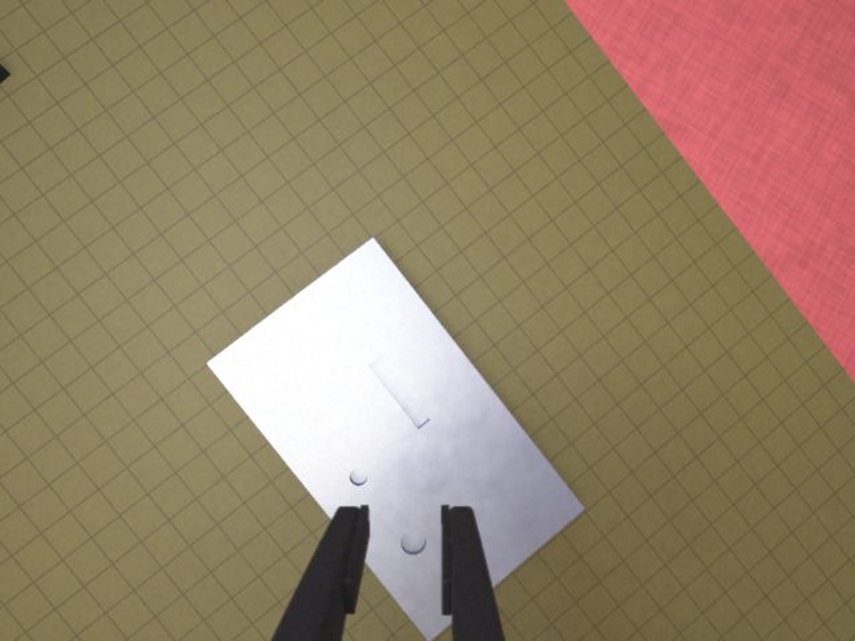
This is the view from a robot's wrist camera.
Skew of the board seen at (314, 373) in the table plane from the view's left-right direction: 52 deg
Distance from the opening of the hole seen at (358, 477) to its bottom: 0.2 inches
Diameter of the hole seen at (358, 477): 0.3 inches
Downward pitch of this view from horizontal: 85 deg
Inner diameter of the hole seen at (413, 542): 0.4 inches
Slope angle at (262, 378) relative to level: 0 deg
